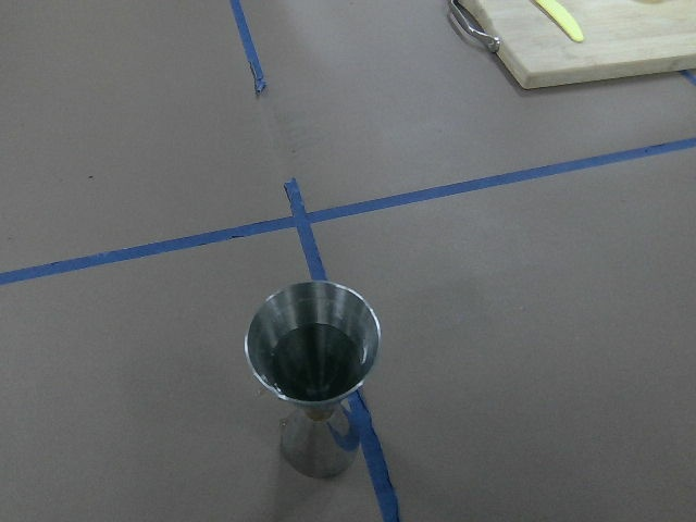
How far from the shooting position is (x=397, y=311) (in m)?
0.320

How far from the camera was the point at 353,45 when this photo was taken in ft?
1.627

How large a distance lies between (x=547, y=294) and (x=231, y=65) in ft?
1.126

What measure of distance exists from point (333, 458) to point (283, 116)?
0.936 feet

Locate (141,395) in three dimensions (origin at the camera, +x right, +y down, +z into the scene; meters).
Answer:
(-0.116, 0.074, 0.283)

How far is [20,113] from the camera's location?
0.422m

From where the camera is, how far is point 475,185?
0.387 m

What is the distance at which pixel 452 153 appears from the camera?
408 mm

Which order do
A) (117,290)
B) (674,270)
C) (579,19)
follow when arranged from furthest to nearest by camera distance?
1. (579,19)
2. (674,270)
3. (117,290)

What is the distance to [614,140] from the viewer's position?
422mm

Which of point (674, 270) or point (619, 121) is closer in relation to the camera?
point (674, 270)

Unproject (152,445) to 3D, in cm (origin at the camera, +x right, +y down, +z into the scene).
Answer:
(-10.4, 9.6, 26.8)

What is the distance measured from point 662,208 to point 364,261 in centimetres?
23.1

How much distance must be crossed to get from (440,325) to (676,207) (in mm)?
216

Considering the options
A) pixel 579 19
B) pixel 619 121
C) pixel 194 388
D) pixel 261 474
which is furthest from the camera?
pixel 579 19

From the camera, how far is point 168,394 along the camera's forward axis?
284 mm

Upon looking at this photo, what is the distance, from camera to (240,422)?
0.276 m

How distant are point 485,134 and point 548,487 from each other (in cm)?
27.6

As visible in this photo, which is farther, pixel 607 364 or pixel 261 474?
pixel 607 364

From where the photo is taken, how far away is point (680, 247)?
1.171ft

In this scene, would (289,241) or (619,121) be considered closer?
(289,241)

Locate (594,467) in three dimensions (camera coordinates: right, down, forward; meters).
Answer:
(0.130, 0.108, 0.267)

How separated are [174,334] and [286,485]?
0.113 m
